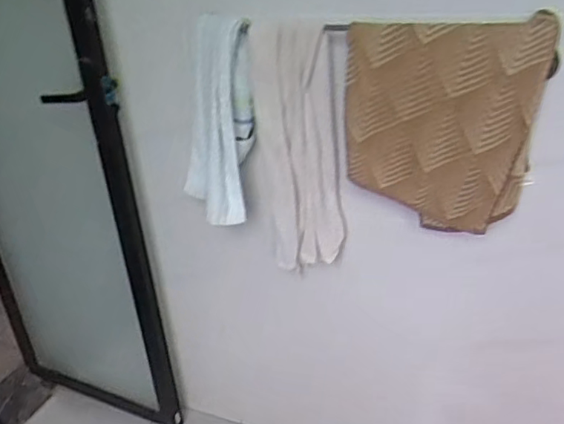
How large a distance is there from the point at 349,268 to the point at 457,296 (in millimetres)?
215

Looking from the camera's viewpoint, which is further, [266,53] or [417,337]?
[417,337]

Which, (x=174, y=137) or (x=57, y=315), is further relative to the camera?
(x=57, y=315)

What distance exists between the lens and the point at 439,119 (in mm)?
901

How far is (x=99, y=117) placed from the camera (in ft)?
3.635

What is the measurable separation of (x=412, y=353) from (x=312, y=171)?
19.02 inches

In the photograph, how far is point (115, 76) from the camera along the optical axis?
1.100 metres

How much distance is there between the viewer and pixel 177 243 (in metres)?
1.258

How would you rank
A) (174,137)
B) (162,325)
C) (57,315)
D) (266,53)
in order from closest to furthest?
1. (266,53)
2. (174,137)
3. (162,325)
4. (57,315)

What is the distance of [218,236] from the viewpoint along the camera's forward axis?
1.199 m

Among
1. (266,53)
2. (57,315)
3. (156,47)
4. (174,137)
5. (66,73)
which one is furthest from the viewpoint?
(57,315)

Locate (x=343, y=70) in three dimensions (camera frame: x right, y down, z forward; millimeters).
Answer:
(101, -229, 924)

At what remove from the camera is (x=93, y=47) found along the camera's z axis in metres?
1.029

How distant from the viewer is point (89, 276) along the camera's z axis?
1.573 m

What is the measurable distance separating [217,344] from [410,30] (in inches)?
33.93

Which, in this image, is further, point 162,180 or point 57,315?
point 57,315

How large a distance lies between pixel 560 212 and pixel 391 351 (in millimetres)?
490

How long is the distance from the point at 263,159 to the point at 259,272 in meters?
0.266

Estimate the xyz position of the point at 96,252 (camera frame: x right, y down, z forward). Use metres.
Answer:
(-0.498, 0.109, 1.532)

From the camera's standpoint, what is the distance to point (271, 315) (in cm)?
128.2

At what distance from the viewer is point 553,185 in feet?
3.023

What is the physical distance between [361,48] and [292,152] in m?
0.235

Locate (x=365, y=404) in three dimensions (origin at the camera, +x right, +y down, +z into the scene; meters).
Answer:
(0.197, 0.453, 1.346)
